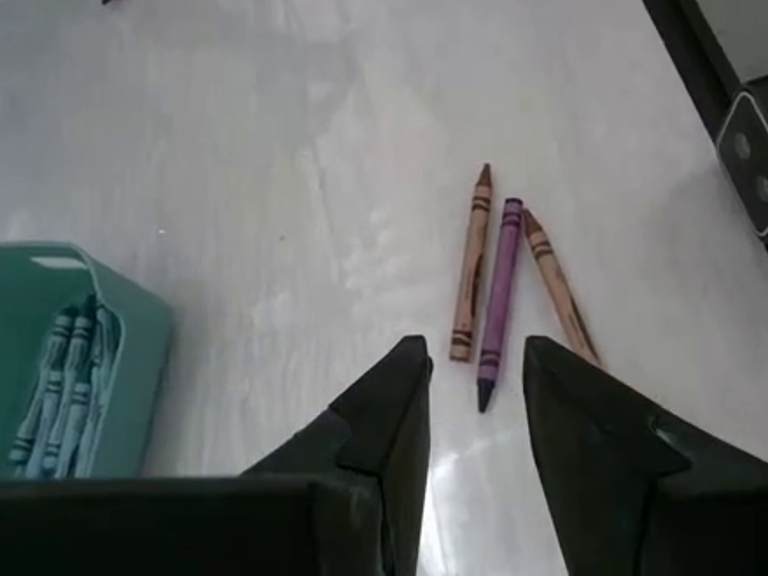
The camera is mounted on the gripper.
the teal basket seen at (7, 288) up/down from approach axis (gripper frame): down by 5.6 centimetres
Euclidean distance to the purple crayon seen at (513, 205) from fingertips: 15.7 centimetres
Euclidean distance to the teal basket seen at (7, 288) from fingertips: 29.4 centimetres
